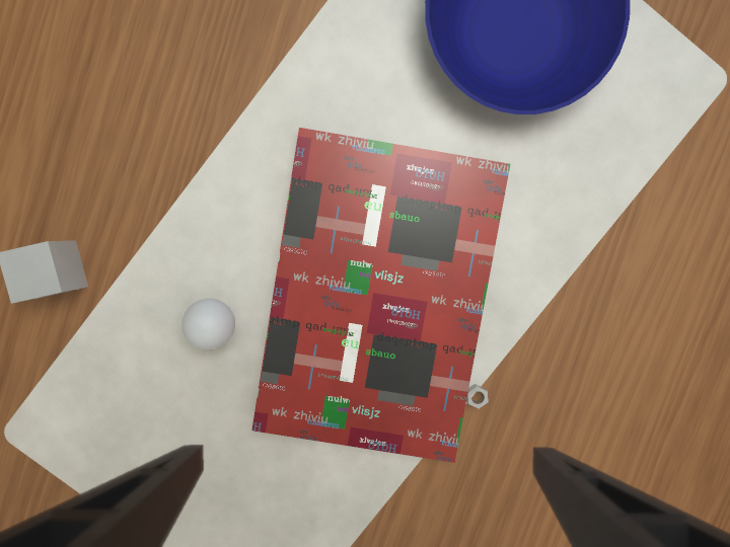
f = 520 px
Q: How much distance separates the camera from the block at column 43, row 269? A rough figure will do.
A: The distance between the camera and the block at column 43, row 269 comes out to 38 centimeters.
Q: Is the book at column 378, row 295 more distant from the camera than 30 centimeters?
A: yes
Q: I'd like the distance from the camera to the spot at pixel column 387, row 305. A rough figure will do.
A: The photo places the spot at pixel column 387, row 305 at a depth of 42 centimeters.
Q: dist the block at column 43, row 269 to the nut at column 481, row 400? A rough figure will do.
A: The distance separating the block at column 43, row 269 and the nut at column 481, row 400 is roughly 35 centimeters.
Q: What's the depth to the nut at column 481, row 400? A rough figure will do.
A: The nut at column 481, row 400 appears at a camera distance of 43 centimeters.
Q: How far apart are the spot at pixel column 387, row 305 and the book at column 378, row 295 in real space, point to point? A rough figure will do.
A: The Euclidean distance from the spot at pixel column 387, row 305 to the book at column 378, row 295 measures 1 centimeter.
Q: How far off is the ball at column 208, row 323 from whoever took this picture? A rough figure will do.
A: Looking through the camera, the ball at column 208, row 323 is about 39 centimeters away.
